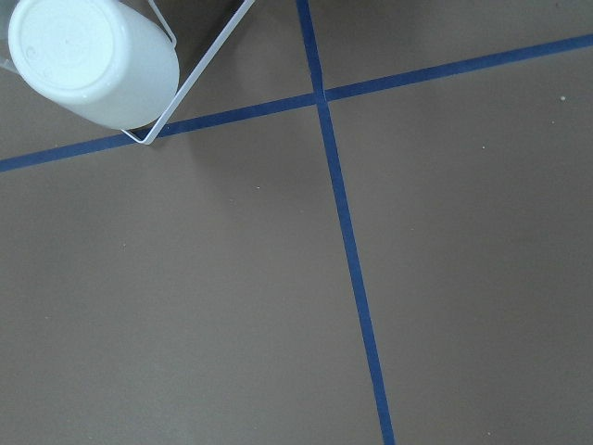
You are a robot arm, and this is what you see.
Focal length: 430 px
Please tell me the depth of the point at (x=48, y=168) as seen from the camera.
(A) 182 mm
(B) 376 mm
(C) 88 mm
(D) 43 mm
(B)
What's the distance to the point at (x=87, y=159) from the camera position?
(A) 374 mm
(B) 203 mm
(A)
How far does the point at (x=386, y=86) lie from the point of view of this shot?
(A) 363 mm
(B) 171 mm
(A)
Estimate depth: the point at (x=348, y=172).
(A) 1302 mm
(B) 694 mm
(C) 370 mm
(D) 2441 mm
(C)
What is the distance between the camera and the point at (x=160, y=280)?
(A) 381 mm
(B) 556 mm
(A)
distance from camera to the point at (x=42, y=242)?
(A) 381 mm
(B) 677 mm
(A)
